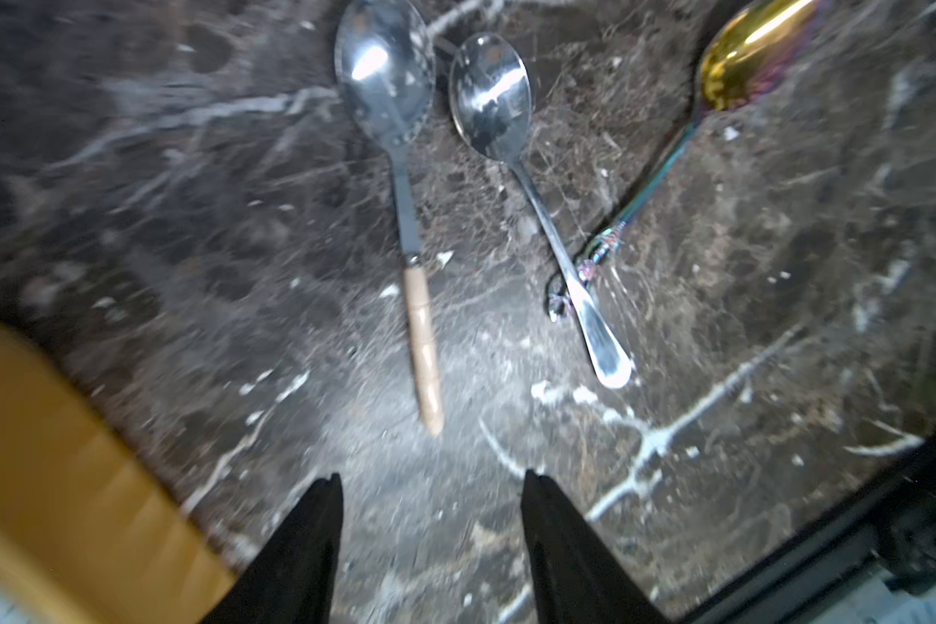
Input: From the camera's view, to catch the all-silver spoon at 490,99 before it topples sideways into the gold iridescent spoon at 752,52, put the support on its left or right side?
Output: right
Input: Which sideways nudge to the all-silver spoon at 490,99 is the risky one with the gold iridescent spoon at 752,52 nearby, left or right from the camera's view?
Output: right
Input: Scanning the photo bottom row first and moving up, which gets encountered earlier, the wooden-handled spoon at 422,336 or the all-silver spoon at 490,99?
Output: the wooden-handled spoon
